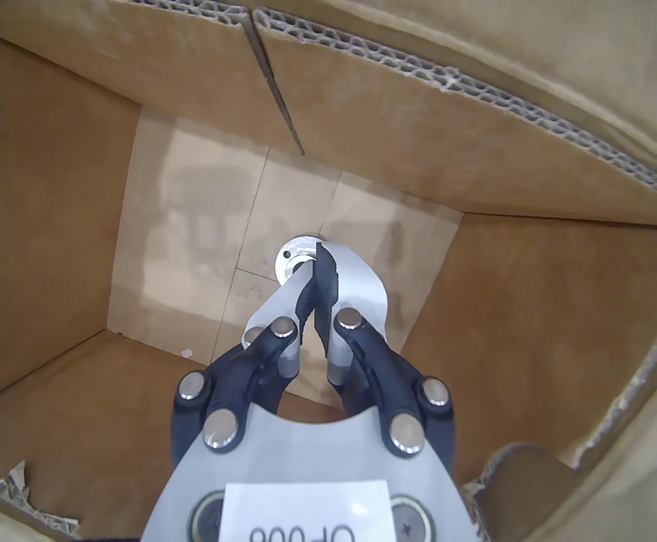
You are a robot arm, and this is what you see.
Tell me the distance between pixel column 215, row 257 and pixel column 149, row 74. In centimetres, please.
14.2 centimetres

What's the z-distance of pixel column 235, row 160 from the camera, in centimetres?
20.3 centimetres

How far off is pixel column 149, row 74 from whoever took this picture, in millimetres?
111 millimetres

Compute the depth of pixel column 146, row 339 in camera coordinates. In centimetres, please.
24.7 centimetres

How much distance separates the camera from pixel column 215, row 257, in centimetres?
22.5 centimetres

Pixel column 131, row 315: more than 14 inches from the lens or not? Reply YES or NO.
NO

